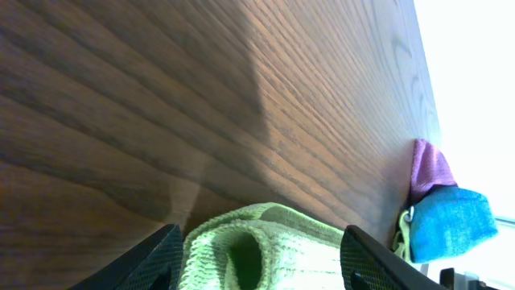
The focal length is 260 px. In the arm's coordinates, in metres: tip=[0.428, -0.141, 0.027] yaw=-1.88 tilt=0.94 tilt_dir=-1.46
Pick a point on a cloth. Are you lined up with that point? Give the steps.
Cloth: at (231, 246)
Going straight down, the gripper lands at: (223, 224)
Error right in the picture: about 0.007 m
Error up in the picture: about -0.013 m
Picture right, in the arm's axes = (cos(yaw), sin(yaw)) = (cos(-1.88), sin(-1.88)) = (-0.304, -0.953)
Picture up, in the arm's axes = (-sin(yaw), cos(yaw)) = (0.953, -0.304)
Move = error right * picture right + error up * picture up = 0.007 * (-0.304, -0.953) + (-0.013) * (0.953, -0.304) = (-0.015, -0.003) m
New position = tip + move = (0.428, -0.141) + (-0.015, -0.003) = (0.413, -0.144) m
Length of the move = sqrt((-0.015)^2 + (-0.003)^2) = 0.015 m
Lined up (within 0.02 m)? 0.015 < 0.02, so yes
